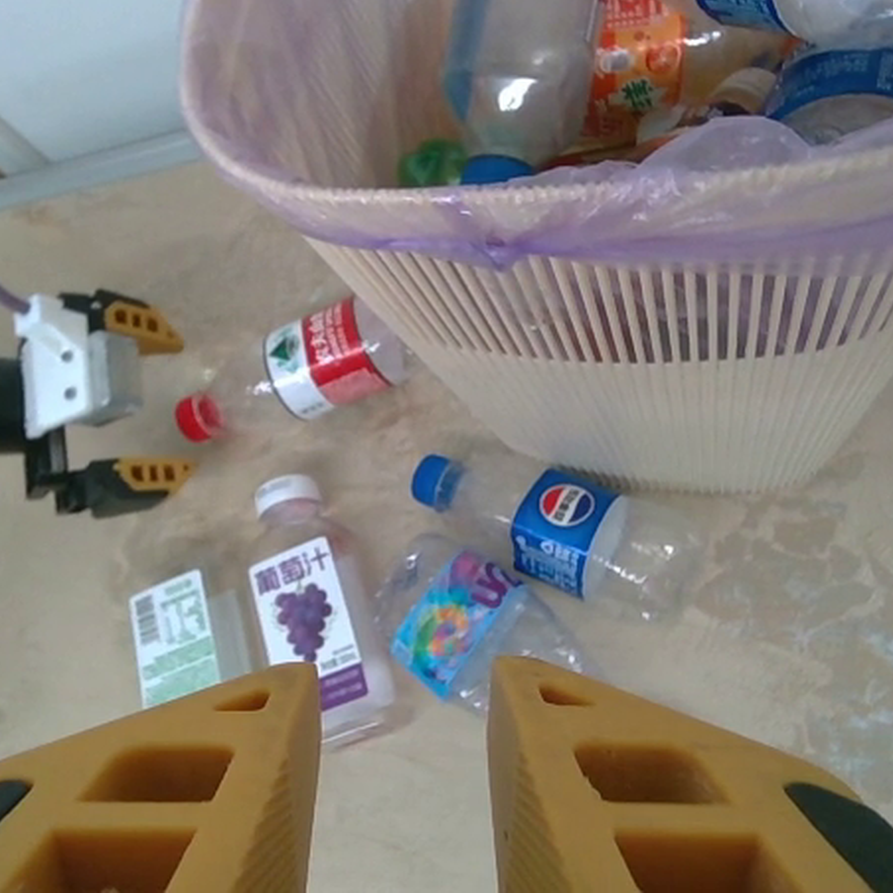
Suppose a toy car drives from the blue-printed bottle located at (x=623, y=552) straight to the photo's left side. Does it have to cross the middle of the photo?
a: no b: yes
b: yes
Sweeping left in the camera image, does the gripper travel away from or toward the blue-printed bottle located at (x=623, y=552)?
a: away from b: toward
a: away from
